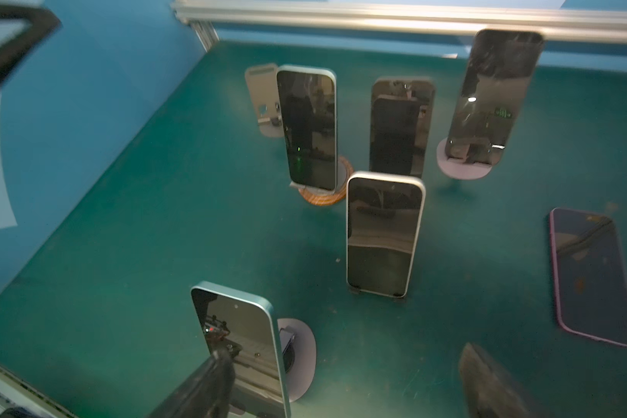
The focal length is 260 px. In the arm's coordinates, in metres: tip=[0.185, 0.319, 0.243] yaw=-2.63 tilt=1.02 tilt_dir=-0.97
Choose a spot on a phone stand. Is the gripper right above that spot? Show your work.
Phone stand: at (459, 170)
Going straight down, the gripper lands at: (368, 373)
Error right in the picture ≈ 0.155 m
Error up in the picture ≈ 0.251 m
Picture right, in the arm's axes = (cos(yaw), sin(yaw)) = (cos(-2.63), sin(-2.63)) = (-0.872, -0.490)
Picture up, in the arm's axes = (-sin(yaw), cos(yaw)) = (0.490, -0.872)
Move = error right × picture right + error up × picture up = 0.155 × (-0.872, -0.490) + 0.251 × (0.490, -0.872) = (-0.012, -0.295) m
New position = tip + move = (0.185, 0.319) + (-0.012, -0.295) = (0.173, 0.024) m
Distance to move = √((-0.012)² + (-0.295)²) = 0.295 m
Lined up (within 0.02 m)? 0.295 ≥ 0.02, so no
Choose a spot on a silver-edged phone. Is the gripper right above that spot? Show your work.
Silver-edged phone: at (307, 85)
Going straight down, the gripper lands at: (368, 373)
Error right in the picture ≈ -0.041 m
Error up in the picture ≈ 0.249 m
Picture right, in the arm's axes = (cos(yaw), sin(yaw)) = (cos(-2.63), sin(-2.63)) = (-0.872, -0.490)
Picture up, in the arm's axes = (-sin(yaw), cos(yaw)) = (0.490, -0.872)
Move = error right × picture right + error up × picture up = -0.041 × (-0.872, -0.490) + 0.249 × (0.490, -0.872) = (0.158, -0.197) m
New position = tip + move = (0.185, 0.319) + (0.158, -0.197) = (0.343, 0.122) m
Distance to move = √(0.158² + (-0.197)²) = 0.253 m
Lined up (within 0.02 m)? 0.253 ≥ 0.02, so no
